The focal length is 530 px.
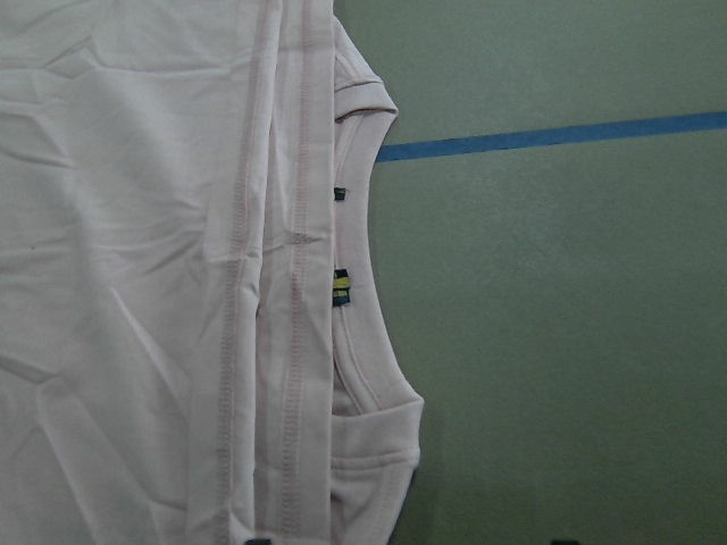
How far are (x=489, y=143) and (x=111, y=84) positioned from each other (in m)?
0.22

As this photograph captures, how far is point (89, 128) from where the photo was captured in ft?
0.96

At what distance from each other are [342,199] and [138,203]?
0.10 metres

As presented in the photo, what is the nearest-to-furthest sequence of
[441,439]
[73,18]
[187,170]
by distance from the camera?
1. [441,439]
2. [187,170]
3. [73,18]

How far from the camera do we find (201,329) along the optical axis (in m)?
0.23

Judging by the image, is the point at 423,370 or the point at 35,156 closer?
the point at 423,370

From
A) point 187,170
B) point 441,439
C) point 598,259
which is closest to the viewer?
point 441,439

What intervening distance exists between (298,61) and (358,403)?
19.7 centimetres

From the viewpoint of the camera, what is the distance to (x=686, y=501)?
0.19 m

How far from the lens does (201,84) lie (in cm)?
30.0

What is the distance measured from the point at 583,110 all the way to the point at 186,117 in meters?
0.21

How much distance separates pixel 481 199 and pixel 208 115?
0.15 meters

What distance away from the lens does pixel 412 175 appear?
10.29 inches

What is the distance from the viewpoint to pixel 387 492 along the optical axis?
19.8 centimetres

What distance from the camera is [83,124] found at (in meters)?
0.29

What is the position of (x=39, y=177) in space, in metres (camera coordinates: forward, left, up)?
(0.282, 0.175, 0.050)

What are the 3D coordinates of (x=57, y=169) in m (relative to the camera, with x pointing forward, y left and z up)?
(0.282, 0.166, 0.055)

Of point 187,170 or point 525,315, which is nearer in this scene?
point 525,315

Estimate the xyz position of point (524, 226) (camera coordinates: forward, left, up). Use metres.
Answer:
(0.243, -0.074, 0.021)

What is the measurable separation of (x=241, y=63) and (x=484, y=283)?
7.54 inches

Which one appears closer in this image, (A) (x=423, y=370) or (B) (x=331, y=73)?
(A) (x=423, y=370)

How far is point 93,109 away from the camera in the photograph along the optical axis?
299 millimetres

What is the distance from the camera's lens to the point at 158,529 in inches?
7.91
